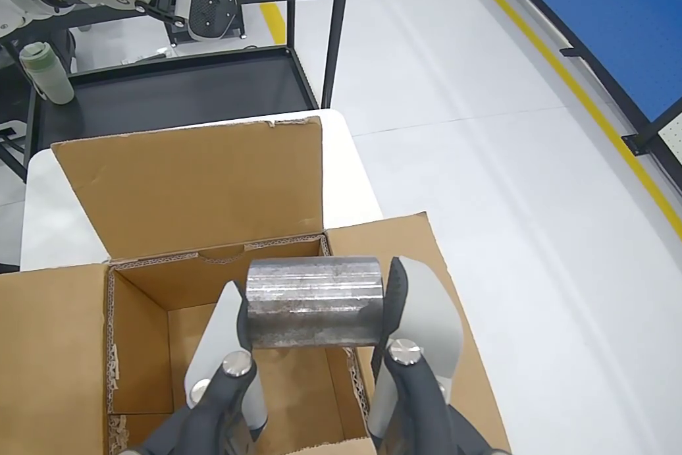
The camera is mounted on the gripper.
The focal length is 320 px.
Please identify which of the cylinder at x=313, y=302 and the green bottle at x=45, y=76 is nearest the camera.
The closer one is the cylinder.
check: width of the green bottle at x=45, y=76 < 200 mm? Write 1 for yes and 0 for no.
1
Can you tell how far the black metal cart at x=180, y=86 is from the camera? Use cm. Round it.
It's about 89 cm away.
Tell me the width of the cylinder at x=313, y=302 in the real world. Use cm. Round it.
That'd be about 3 cm.
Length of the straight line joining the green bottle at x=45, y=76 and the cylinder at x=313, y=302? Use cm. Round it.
Estimated: 111 cm.
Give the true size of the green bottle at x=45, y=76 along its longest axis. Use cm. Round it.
Roughly 16 cm.
